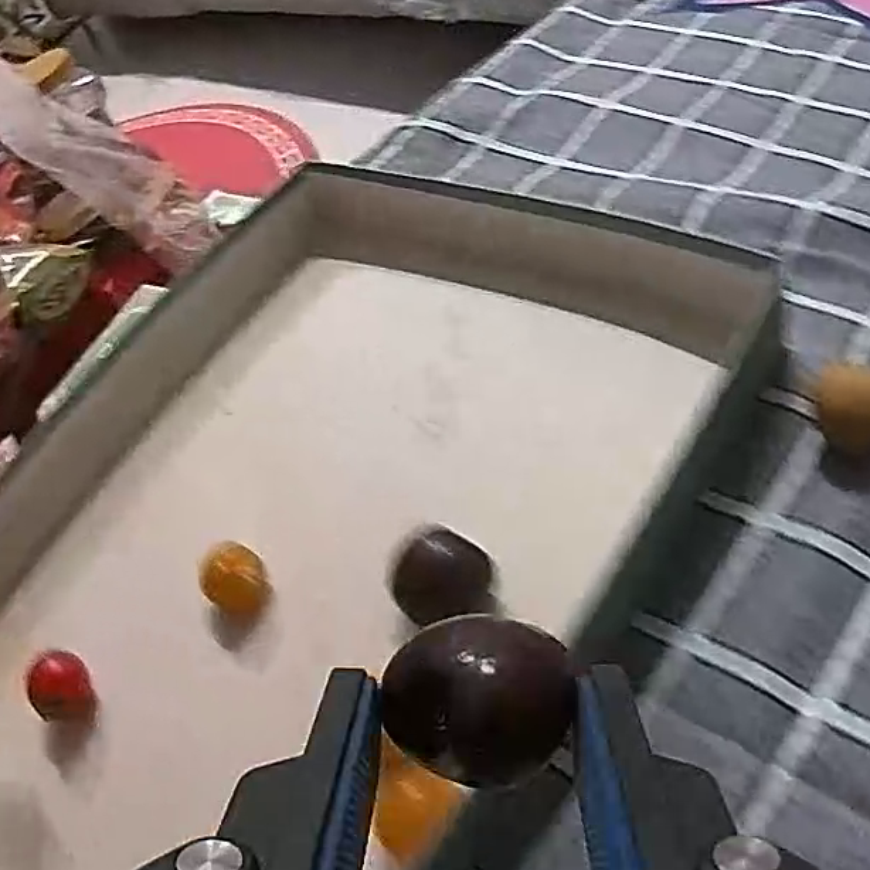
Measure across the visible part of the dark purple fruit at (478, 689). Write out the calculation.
Physical size ≈ 2.4 cm
Edge pixels: (478, 615), (478, 785)
Size in pixels = 785 - 615 = 170 px
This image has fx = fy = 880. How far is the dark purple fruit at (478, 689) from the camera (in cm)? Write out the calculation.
Depth = focal length · physical size / size in pixels = 880 · 2.4 / 170 = 12.4 cm
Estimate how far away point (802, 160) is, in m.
0.323
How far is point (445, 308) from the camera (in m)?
0.318
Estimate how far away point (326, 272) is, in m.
0.350
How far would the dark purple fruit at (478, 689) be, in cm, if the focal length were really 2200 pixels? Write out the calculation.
Depth = focal length · physical size / size in pixels = 2200 · 2.4 / 170 = 31.1 cm
